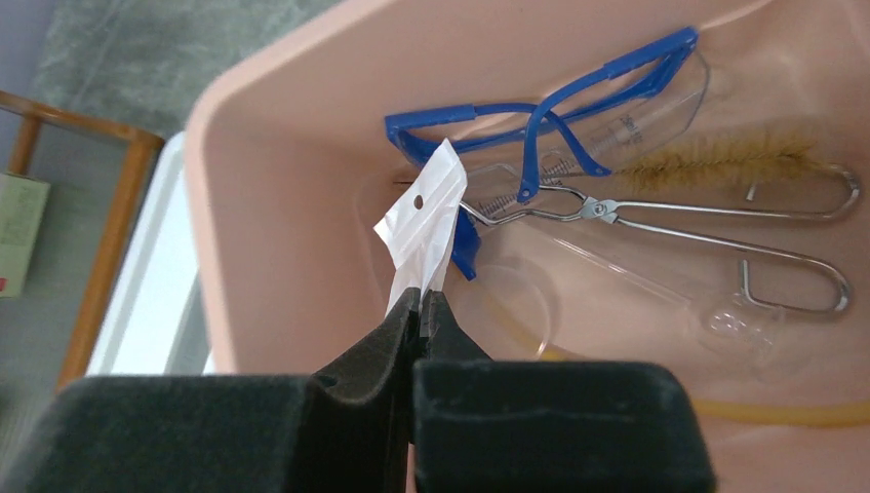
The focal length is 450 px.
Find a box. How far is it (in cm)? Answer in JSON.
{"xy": [23, 190], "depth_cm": 39.8}
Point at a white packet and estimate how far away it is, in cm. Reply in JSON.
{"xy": [414, 226], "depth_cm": 16.8}
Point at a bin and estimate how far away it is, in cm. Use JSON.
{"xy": [294, 161], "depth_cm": 21.0}
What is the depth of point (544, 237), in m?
0.262
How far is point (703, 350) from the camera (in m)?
0.227
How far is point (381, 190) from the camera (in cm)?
26.6
